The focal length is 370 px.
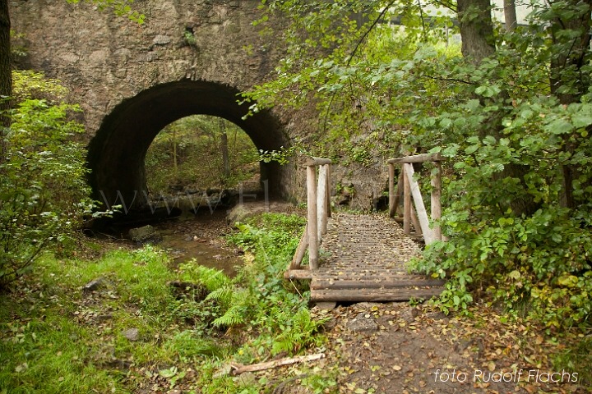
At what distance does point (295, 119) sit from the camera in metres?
9.97

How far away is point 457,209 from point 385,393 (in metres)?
2.03

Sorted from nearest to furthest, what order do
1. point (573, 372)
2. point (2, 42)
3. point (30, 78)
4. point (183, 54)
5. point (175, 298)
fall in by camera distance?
1. point (573, 372)
2. point (2, 42)
3. point (175, 298)
4. point (30, 78)
5. point (183, 54)

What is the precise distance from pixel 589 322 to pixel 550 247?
0.67 m

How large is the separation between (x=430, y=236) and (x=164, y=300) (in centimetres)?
380

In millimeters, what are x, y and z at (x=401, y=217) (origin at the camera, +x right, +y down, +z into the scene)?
(2138, 424, 7465)

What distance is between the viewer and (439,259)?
13.3 ft

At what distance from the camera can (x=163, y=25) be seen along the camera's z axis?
9.46m

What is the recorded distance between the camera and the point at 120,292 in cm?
532

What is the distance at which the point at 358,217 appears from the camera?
7969 millimetres

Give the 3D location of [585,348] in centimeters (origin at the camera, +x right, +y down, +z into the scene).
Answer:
(222, 116, 283)

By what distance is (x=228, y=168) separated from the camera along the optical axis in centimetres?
1948

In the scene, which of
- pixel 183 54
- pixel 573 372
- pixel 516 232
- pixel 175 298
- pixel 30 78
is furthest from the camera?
pixel 183 54

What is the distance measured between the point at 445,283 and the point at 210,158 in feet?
62.5

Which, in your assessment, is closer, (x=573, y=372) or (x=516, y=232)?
(x=573, y=372)

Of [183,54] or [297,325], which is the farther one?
[183,54]

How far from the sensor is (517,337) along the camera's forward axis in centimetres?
315

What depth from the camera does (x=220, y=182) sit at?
19594 mm

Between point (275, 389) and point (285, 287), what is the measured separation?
6.24 ft

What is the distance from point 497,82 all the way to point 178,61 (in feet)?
27.4

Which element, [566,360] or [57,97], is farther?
[57,97]

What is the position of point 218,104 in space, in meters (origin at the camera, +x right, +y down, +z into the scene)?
(-2.70, -3.21, 12.80)

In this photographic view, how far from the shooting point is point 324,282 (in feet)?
13.6
